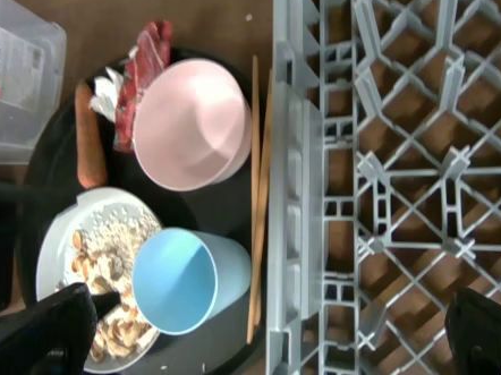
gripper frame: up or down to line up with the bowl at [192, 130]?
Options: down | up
down
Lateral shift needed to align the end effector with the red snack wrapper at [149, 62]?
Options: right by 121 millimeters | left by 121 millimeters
left by 121 millimeters
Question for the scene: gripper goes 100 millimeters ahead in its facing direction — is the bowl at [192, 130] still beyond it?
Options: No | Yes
Yes
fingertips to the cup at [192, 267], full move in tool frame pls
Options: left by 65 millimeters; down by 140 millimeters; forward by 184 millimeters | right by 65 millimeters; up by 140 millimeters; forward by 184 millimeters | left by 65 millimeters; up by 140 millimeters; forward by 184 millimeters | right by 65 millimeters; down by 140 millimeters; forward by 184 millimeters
left by 65 millimeters; down by 140 millimeters; forward by 184 millimeters
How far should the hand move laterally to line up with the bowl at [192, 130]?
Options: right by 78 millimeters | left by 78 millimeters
left by 78 millimeters
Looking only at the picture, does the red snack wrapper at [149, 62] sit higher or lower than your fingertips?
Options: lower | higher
higher
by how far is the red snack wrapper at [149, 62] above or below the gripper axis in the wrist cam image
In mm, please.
up by 15 millimeters
